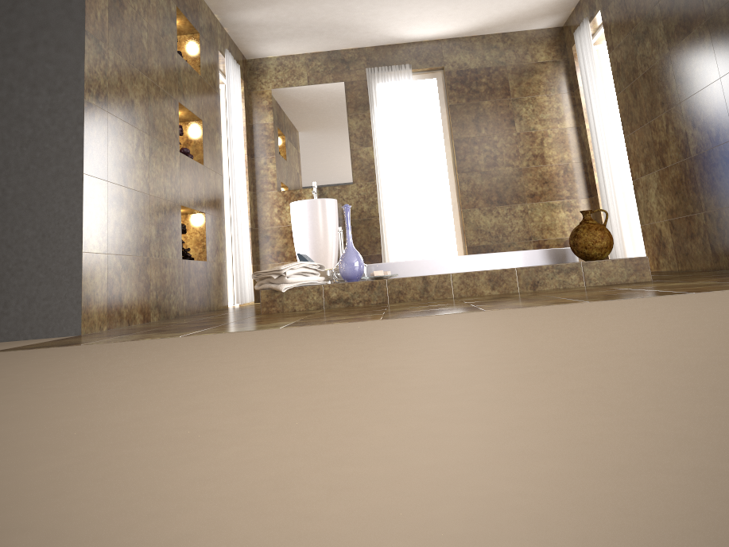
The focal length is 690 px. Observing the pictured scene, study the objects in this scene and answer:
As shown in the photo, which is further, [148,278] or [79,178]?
[148,278]

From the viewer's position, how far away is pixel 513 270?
12.0 feet

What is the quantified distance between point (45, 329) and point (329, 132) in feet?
13.9

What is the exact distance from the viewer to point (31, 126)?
315cm

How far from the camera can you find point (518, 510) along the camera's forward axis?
0.43m

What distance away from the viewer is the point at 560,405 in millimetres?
710

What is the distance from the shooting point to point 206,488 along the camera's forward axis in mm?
531

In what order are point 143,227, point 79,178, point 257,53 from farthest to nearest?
point 257,53, point 143,227, point 79,178

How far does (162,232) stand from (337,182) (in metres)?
2.94

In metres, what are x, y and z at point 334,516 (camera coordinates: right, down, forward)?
(-0.02, 0.14, 0.45)

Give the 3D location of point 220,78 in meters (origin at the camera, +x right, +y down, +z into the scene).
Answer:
(-1.42, -1.88, 6.50)

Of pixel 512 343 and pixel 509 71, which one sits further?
pixel 509 71

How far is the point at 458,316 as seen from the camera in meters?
2.20

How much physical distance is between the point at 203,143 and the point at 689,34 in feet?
11.4

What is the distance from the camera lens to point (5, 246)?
315 cm

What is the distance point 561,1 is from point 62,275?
5.04 metres

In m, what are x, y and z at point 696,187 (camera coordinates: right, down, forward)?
(2.12, -0.55, 4.43)

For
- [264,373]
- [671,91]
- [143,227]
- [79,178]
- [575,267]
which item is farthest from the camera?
[671,91]

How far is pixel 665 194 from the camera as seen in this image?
496 centimetres

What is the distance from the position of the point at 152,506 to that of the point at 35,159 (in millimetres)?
3070

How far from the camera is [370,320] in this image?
236cm

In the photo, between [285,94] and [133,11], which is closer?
[133,11]

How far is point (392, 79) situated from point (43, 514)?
6.74 m
